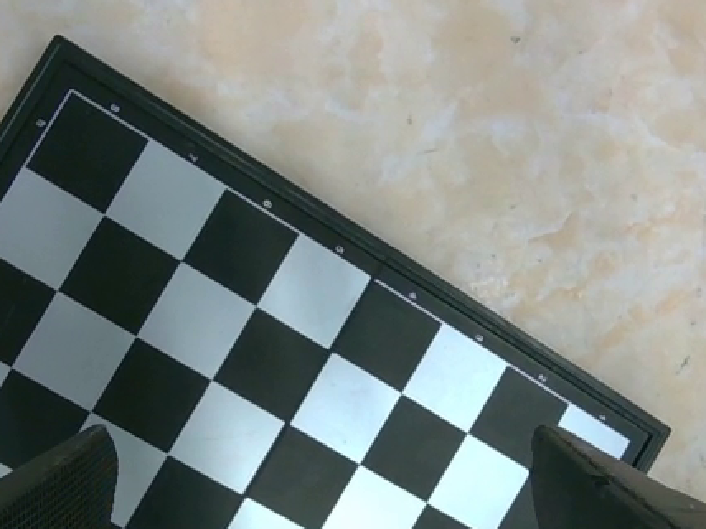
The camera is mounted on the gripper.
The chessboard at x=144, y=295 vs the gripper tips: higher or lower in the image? Higher
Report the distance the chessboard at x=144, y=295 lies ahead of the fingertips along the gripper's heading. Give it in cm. 12
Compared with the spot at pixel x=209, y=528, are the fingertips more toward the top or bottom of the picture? Top
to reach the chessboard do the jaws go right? No
